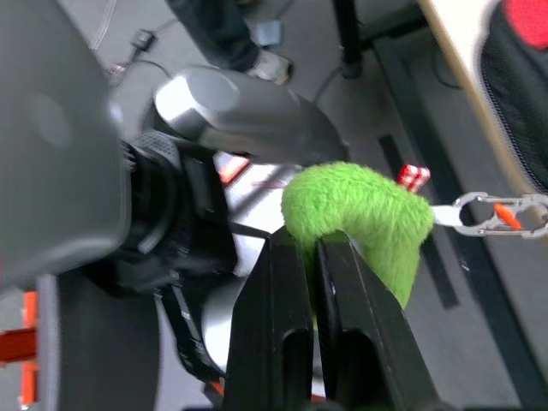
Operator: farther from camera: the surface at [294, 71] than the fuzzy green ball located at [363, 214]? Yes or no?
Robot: yes
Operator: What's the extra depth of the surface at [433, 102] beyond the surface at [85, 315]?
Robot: Around 31.2 inches, I think.
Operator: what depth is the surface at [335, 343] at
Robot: Approximately 2.5 inches.
